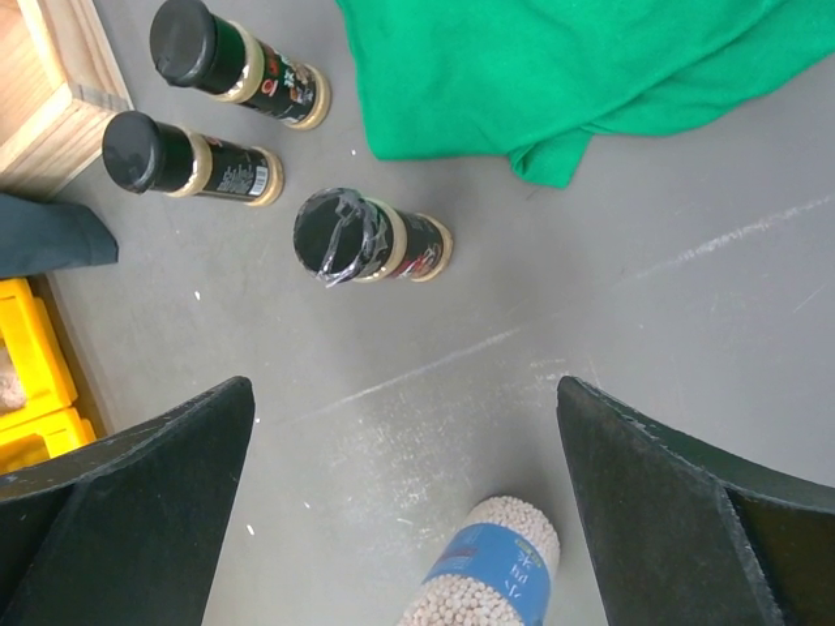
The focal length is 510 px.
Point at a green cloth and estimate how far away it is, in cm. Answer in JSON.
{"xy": [519, 78], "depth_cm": 26.5}
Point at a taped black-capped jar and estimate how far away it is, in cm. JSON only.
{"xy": [349, 235], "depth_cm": 21.4}
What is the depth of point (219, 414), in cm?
12.5
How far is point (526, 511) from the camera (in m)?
0.294
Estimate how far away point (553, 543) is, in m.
0.291
